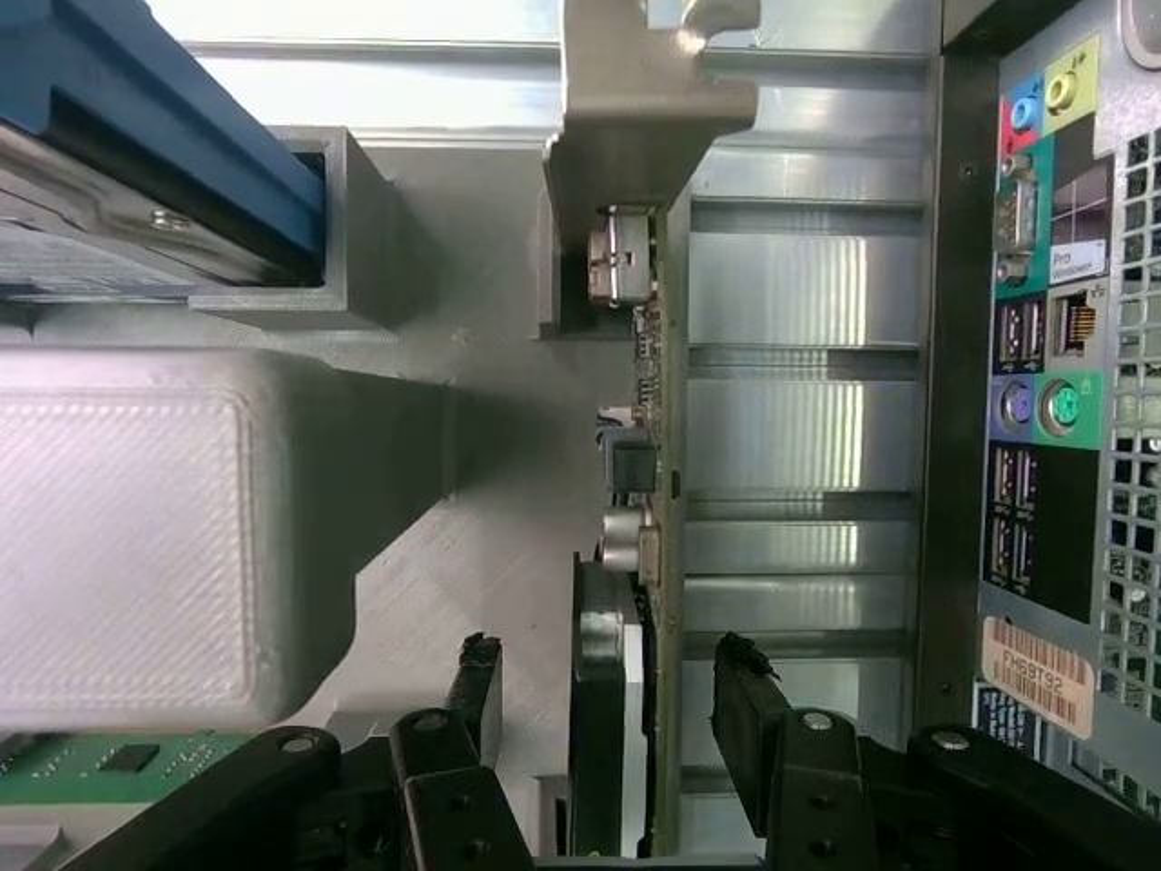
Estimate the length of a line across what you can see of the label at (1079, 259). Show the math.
Physical size ≈ 1.2 cm
Opposite edges: (1051, 265), (1105, 254)
Size in pixels = √((1105 − 1051)² + (265 − 254)²) = 55 px
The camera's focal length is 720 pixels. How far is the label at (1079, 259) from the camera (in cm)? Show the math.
Distance = focal length × physical size / size in pixels = 720 × 1.2 / 55 = 15.7 cm
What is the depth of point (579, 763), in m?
0.12
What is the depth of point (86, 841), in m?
0.19
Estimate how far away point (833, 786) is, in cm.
8.5
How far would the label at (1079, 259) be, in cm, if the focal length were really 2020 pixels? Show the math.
Distance = focal length × physical size / size in pixels = 2020 × 1.2 / 55 = 44.1 cm
